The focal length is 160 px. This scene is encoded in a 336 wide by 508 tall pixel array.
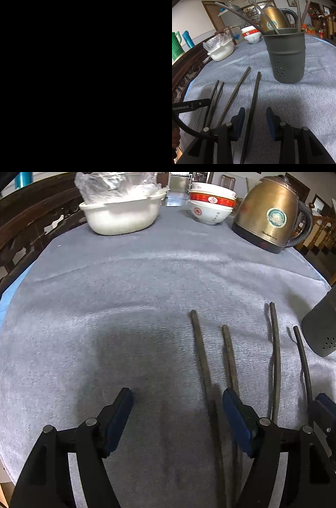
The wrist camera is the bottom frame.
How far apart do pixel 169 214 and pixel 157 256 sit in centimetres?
26.2

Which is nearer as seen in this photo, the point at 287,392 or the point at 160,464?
the point at 160,464

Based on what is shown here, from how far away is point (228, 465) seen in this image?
0.310ft

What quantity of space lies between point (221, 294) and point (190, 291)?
3.9 cm

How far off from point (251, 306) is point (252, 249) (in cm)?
20.4

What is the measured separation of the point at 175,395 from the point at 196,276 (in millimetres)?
153

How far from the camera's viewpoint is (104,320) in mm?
152

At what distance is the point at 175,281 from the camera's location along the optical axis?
18.8 cm

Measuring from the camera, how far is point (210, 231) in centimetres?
28.9

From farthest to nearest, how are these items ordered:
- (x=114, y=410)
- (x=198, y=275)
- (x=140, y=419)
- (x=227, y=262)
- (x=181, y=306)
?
(x=227, y=262)
(x=198, y=275)
(x=181, y=306)
(x=140, y=419)
(x=114, y=410)

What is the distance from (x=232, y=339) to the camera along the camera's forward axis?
0.152m

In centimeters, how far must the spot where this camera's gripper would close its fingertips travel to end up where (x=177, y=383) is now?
0.7

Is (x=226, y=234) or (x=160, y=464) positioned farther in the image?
(x=226, y=234)

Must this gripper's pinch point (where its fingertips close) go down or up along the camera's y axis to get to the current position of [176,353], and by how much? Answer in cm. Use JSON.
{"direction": "up", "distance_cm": 3.1}

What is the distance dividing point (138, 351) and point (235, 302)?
12.9 cm

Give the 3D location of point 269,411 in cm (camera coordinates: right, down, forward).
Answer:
(9.7, 6.8, 11.8)

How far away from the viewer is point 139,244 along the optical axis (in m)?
0.234

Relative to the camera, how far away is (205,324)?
158 mm

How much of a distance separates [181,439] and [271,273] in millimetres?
302

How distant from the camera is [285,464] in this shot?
0.089 m

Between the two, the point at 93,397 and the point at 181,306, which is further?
the point at 181,306

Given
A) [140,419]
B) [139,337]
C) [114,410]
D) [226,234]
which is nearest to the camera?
[114,410]

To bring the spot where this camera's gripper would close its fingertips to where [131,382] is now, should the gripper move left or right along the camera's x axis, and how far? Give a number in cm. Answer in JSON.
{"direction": "left", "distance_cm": 3.7}

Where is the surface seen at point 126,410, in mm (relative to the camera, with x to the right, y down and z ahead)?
(-28, 46, 95)

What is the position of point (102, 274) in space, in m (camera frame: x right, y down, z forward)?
(-0.089, -0.090, 0.189)

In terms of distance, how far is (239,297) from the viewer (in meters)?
0.185

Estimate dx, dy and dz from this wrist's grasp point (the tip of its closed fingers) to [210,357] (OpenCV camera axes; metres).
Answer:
(0.033, -0.026, 0.013)
